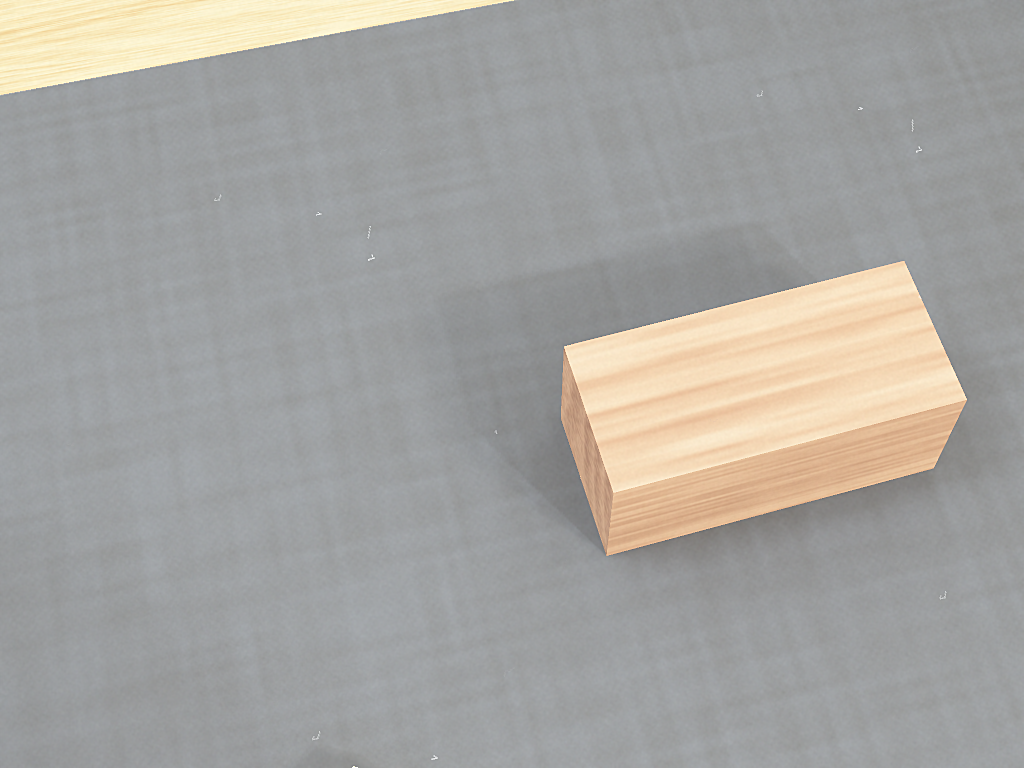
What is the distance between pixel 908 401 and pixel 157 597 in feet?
0.609

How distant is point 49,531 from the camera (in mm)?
439

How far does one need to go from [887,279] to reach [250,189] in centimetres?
17.5

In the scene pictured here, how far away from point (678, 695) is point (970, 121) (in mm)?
188

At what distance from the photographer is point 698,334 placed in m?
0.420

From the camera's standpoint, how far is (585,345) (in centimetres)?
41.9

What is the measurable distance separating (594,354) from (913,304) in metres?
0.078

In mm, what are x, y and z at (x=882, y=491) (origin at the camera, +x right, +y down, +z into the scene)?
(93, 27, 443)

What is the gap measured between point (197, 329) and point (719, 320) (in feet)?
0.456

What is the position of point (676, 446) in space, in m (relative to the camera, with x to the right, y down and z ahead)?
(0.038, 0.014, 0.407)

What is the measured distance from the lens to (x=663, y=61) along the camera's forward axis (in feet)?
1.657

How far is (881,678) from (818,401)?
68mm

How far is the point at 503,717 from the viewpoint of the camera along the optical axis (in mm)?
416

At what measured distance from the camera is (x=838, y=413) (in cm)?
41.0

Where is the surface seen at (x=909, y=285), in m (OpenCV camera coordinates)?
(0.096, -0.024, 0.426)

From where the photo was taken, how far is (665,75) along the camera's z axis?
19.80 inches

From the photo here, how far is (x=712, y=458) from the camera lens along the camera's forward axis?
40.5 centimetres

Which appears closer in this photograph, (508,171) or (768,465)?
(768,465)

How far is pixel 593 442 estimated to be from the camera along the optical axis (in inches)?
16.20

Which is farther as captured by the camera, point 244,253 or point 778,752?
point 244,253

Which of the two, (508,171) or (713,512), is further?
(508,171)
